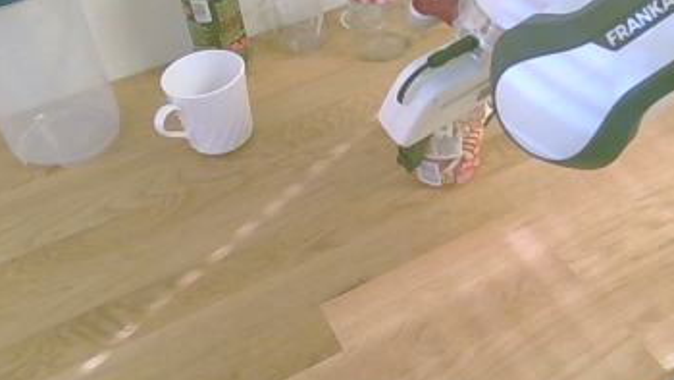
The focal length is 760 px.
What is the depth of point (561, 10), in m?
0.454
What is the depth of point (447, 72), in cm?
57.5
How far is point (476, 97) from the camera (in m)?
0.639
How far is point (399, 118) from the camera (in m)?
0.591
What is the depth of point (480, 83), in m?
0.624
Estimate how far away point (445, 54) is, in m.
0.563
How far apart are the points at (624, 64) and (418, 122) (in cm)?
22.2
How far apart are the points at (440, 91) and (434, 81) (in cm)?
0.8
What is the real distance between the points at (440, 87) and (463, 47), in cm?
3.5
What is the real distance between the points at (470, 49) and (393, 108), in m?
0.076
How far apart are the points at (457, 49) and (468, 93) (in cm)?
6.0
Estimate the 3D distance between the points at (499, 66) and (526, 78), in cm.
2.6
